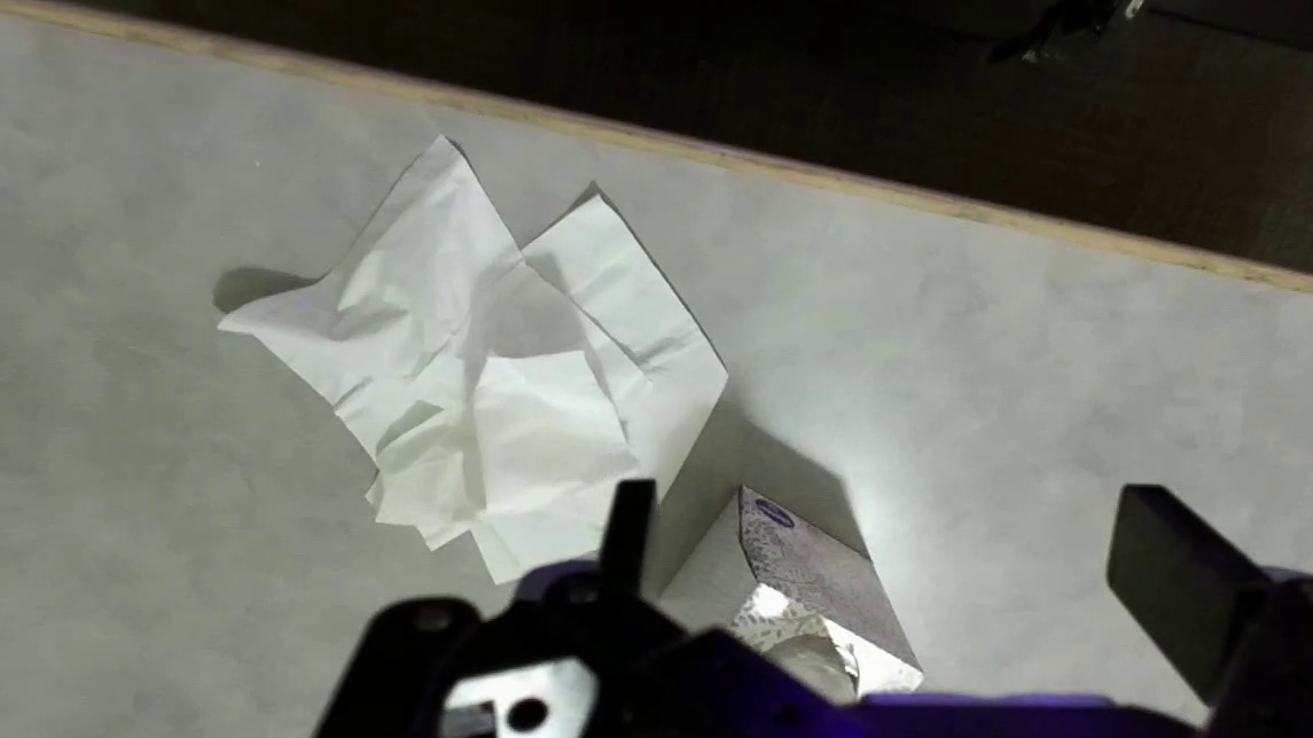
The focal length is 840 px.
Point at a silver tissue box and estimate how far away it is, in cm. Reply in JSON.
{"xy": [772, 582], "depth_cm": 44.6}
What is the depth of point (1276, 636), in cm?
10.0
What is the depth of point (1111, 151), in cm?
127.0
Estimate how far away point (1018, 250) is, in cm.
52.2
